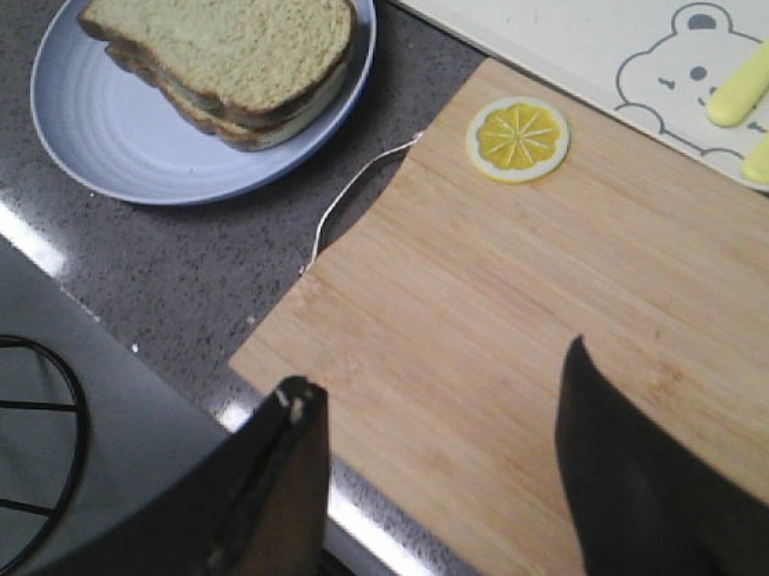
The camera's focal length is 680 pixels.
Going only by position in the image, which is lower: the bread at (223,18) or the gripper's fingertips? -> In the image, the gripper's fingertips appear lower than the bread at (223,18).
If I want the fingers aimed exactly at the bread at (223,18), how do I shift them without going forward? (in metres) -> The alignment correction needed for the bread at (223,18) in the gripper's frame is 0.124 meters to the left and 0.050 meters up.
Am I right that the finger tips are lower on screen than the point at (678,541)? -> No.
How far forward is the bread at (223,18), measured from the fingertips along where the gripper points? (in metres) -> Only counting the approach direction, the bread at (223,18) is forward of the fingertip plane by 0.321 meters.
